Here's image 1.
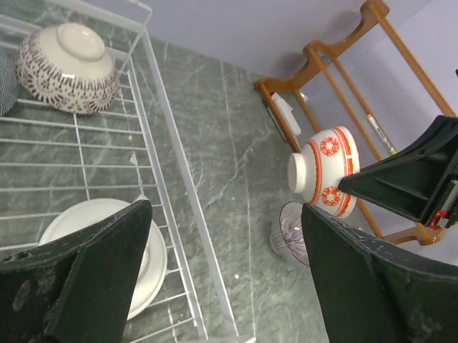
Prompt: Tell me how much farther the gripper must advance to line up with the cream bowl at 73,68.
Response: Approx. 19.6 centimeters.

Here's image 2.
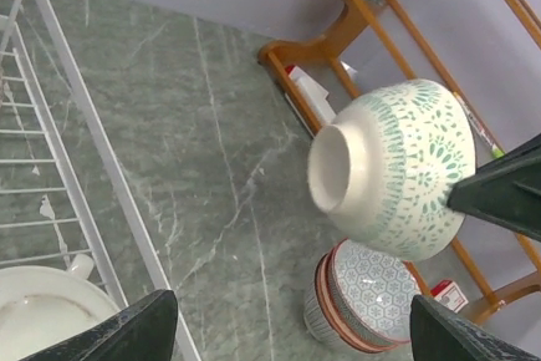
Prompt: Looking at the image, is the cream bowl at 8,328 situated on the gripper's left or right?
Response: Left.

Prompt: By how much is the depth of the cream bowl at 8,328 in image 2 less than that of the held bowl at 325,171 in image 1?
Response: 6.6 centimeters.

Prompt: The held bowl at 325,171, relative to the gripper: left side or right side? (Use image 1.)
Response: Right.

